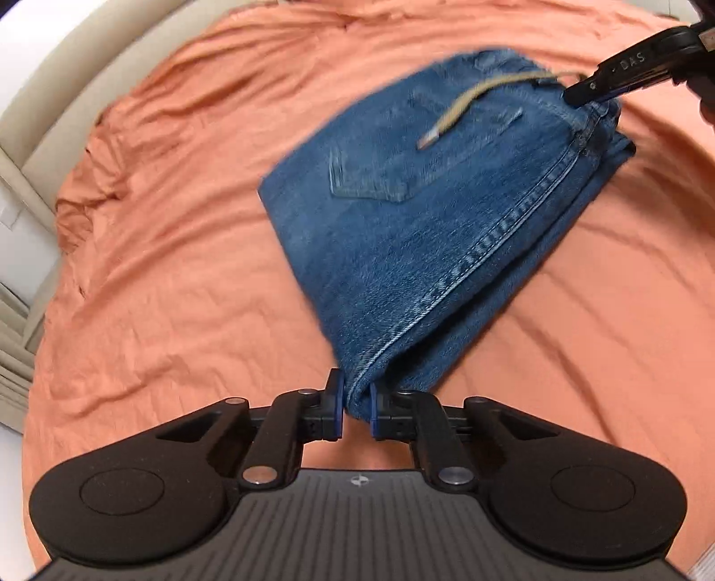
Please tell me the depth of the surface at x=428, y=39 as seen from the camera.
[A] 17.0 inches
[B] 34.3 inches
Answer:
A
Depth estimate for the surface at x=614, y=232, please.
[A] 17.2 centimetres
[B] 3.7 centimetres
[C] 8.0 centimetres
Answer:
A
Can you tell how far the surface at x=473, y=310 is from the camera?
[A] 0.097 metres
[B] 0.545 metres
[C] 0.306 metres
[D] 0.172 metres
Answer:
D
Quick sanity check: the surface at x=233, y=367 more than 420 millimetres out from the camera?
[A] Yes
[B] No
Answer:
B
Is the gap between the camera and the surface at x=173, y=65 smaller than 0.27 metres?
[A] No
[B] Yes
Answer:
A
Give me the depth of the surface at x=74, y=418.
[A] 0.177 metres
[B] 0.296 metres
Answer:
B
